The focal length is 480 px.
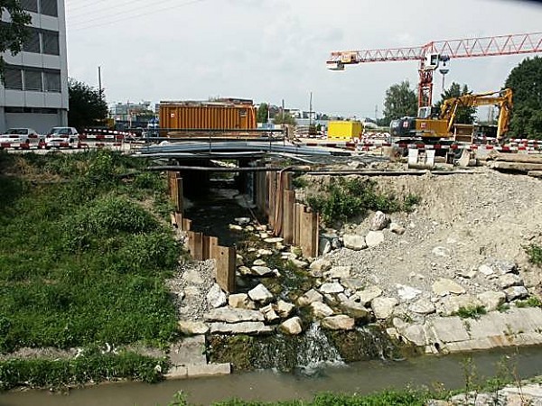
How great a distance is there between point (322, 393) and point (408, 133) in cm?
1926

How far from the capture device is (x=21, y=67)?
123 feet

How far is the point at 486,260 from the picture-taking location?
14586mm

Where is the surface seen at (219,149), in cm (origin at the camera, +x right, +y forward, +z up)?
(-231, 2184, 243)

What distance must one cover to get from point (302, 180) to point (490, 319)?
30.3ft

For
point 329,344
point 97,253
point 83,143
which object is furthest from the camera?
point 83,143

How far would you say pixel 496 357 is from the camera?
1096 cm

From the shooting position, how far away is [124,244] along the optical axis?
13.9 metres

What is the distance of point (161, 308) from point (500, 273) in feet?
31.3

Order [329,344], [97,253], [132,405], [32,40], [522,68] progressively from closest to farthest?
[132,405]
[329,344]
[97,253]
[32,40]
[522,68]

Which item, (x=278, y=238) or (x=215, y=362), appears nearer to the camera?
(x=215, y=362)

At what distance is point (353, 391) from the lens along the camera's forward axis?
9492 mm

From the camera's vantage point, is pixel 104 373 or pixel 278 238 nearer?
pixel 104 373

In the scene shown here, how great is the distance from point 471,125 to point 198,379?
1030 inches

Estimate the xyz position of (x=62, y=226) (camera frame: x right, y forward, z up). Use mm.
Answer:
(-6138, 14242, -679)

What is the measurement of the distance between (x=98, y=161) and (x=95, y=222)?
14.3ft

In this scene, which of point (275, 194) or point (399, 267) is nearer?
point (399, 267)

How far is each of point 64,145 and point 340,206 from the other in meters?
12.2

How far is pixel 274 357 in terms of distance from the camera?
10633 mm

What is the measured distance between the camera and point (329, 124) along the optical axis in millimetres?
39812

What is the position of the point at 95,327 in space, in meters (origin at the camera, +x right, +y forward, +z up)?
(-3.84, 10.55, -2.73)

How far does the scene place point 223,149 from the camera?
21.9 metres

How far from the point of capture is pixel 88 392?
30.2 feet
